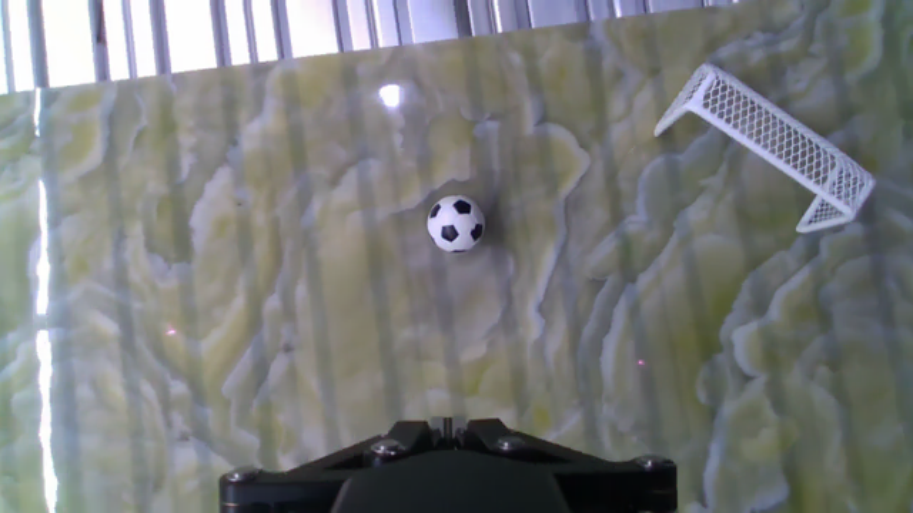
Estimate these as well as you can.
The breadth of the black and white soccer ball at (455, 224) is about 33 mm.
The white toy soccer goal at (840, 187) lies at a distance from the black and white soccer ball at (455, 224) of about 215 mm.
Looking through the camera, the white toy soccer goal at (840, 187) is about 358 mm away.
